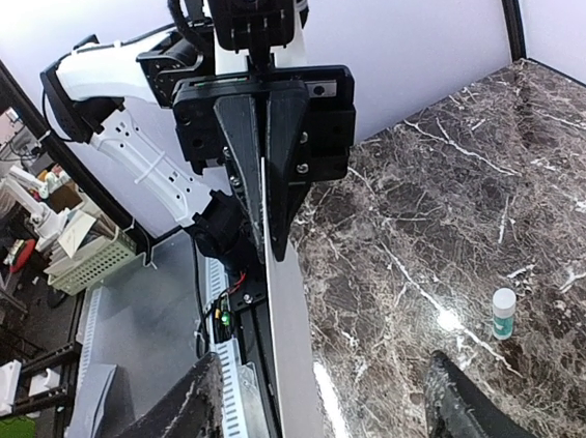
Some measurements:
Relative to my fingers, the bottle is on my right.
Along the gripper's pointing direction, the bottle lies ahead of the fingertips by 17 cm.
